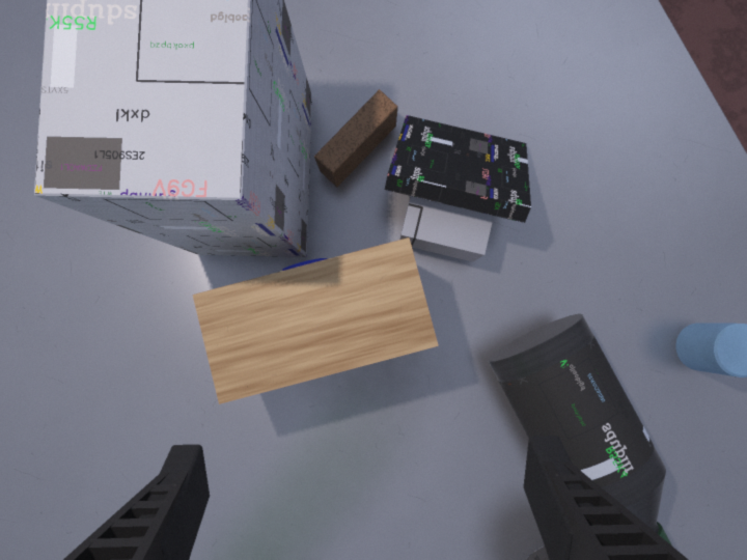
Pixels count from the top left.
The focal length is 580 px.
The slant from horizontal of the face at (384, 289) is 0 deg.
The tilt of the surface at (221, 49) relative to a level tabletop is 0 deg.
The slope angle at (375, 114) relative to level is 0 deg.
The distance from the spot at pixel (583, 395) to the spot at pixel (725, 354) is 4.0 in.
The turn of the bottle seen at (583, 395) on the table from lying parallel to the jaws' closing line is 64 deg.
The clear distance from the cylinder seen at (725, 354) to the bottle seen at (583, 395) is 2.3 in.
